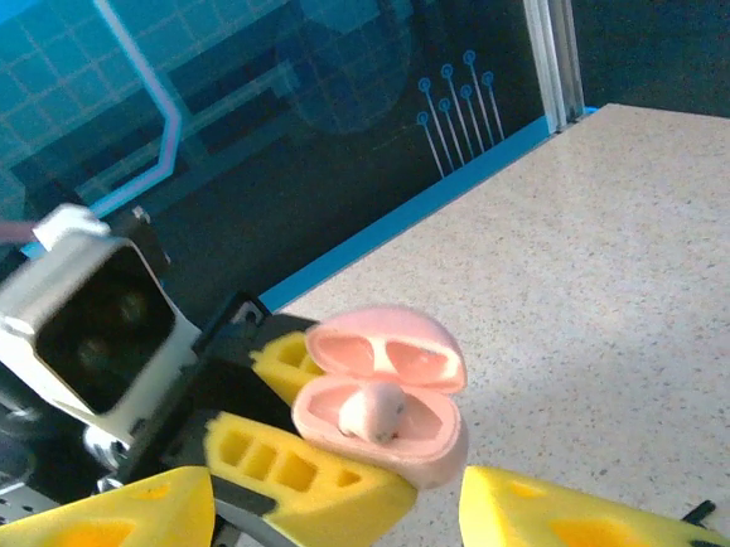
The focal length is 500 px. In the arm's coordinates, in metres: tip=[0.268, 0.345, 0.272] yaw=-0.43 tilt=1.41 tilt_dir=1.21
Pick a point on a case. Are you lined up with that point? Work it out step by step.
Case: at (421, 448)
Where the gripper would land if lowered straight down: below the picture
Offset right in the picture ≈ 0.012 m
Offset up in the picture ≈ 0.023 m
Picture right, in the arm's axes = (cos(yaw), sin(yaw)) = (cos(-0.43), sin(-0.43)) = (0.909, -0.417)
Picture up, in the arm's axes = (-sin(yaw), cos(yaw)) = (0.417, 0.909)
Move = offset right × picture right + offset up × picture up = 0.012 × (0.909, -0.417) + 0.023 × (0.417, 0.909) = (0.020, 0.016) m
Goal = tip + move = (0.268, 0.345) + (0.020, 0.016) = (0.288, 0.361) m
Distance to move = √(0.020² + 0.016²) = 0.026 m
Lined up (within 0.02 m)? 0.026 ≥ 0.02, so no
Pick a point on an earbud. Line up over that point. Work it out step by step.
Earbud: at (371, 414)
Where the gripper would land if lowered straight down: below the picture
Offset right in the picture ≈ 0.005 m
Offset up in the picture ≈ 0.028 m
Picture right, in the arm's axes = (cos(yaw), sin(yaw)) = (cos(-0.43), sin(-0.43)) = (0.909, -0.417)
Picture up, in the arm's axes = (-sin(yaw), cos(yaw)) = (0.417, 0.909)
Move = offset right × picture right + offset up × picture up = 0.005 × (0.909, -0.417) + 0.028 × (0.417, 0.909) = (0.016, 0.023) m
Goal = tip + move = (0.268, 0.345) + (0.016, 0.023) = (0.284, 0.368) m
Distance to move = √(0.016² + 0.023²) = 0.028 m
Lined up to begin with (within 0.02 m)? 0.028 ≥ 0.02, so no
